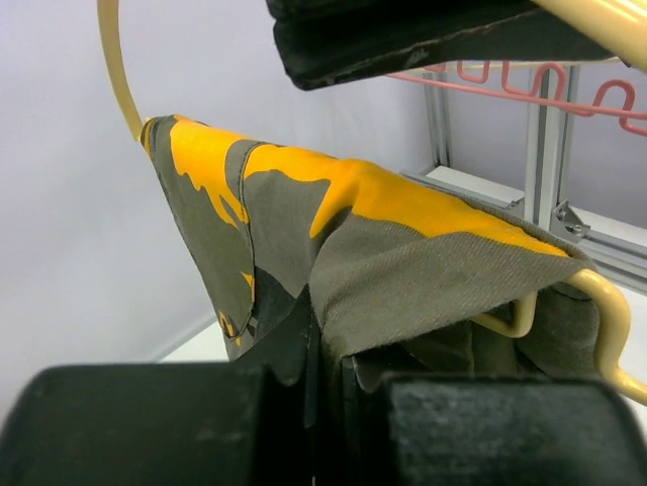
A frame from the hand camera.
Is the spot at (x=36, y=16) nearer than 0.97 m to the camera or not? Yes
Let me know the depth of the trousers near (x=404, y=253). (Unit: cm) About 9.1 cm
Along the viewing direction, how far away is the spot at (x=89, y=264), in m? About 0.534 m
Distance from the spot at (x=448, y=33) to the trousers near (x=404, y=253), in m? About 0.046 m
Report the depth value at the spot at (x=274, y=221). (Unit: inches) About 6.0 in
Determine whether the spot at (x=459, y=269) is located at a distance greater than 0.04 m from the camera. Yes
